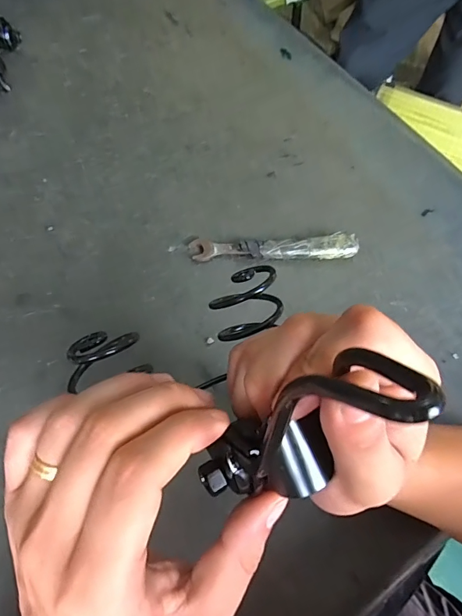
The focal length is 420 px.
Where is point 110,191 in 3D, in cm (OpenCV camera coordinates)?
(-13.1, -12.7, 46.1)

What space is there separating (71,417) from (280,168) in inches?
15.91

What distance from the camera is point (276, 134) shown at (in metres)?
0.521

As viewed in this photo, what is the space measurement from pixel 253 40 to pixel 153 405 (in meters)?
0.623

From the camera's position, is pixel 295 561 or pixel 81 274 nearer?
pixel 295 561

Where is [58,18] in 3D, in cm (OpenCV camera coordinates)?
(-24.4, -41.0, 59.7)

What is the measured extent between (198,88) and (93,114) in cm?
13.9

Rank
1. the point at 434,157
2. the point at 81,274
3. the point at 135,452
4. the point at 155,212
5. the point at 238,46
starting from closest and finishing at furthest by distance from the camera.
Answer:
the point at 135,452 → the point at 81,274 → the point at 155,212 → the point at 434,157 → the point at 238,46

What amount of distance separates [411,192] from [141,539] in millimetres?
471

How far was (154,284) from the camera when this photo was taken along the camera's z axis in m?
0.409

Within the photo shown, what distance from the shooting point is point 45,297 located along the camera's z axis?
0.390 meters

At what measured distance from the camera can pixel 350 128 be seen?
1.738ft

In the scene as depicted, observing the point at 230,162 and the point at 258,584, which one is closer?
the point at 258,584

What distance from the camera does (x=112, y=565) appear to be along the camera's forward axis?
143 mm

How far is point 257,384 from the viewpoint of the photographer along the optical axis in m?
0.174

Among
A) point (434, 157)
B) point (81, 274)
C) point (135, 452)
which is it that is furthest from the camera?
point (434, 157)

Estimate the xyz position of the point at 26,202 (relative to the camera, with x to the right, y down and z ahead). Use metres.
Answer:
(-0.213, -0.110, 0.440)

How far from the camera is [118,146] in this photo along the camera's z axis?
492 millimetres

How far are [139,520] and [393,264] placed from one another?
14.98 inches

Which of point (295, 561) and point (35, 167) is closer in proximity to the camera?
point (295, 561)

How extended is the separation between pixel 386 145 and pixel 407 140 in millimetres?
38

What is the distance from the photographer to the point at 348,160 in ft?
1.670

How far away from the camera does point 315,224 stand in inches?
18.16
